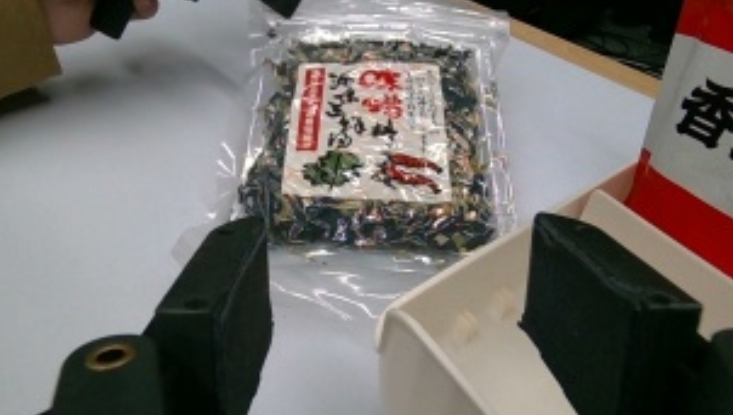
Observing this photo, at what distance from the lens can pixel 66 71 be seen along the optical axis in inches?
16.94

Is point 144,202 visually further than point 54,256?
Yes

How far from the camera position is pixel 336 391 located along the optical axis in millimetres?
237

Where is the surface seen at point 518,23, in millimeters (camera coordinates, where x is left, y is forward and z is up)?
(-162, 570, 197)

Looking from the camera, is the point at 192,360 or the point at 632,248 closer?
the point at 192,360

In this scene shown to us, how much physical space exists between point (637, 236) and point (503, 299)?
66 mm

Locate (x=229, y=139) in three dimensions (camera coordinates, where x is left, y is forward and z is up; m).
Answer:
(0.098, 0.373, 0.048)

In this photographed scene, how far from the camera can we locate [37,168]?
0.34m

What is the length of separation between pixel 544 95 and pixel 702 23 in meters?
0.20

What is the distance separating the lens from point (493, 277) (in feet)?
0.80

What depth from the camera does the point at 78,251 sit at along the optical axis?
0.29m

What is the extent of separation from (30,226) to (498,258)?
266 mm

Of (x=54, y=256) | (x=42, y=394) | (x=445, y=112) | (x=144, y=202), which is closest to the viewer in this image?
(x=42, y=394)

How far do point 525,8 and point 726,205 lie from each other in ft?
5.13

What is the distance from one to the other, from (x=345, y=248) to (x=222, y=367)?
0.23m

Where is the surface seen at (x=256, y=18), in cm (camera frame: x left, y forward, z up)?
(10.5, 50.1, 18.0)

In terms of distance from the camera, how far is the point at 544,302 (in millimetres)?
95

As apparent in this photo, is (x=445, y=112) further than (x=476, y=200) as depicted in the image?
Yes

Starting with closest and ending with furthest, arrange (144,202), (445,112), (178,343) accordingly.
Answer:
(178,343) < (144,202) < (445,112)

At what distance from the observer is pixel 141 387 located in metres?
0.06

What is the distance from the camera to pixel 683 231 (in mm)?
246

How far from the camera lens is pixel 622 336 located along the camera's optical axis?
2.86 inches

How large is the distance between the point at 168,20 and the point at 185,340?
1.672ft
